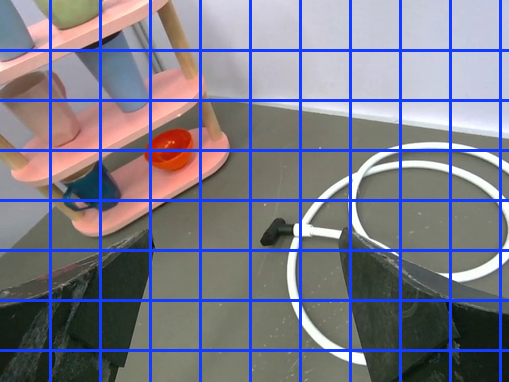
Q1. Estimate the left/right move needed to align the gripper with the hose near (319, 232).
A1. 11.6 centimetres right, approximately.

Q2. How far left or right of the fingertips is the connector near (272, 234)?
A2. Roughly 3.5 centimetres right for the connector near (272, 234).

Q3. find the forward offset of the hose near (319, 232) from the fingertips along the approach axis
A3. 21.2 centimetres from the fingertips.

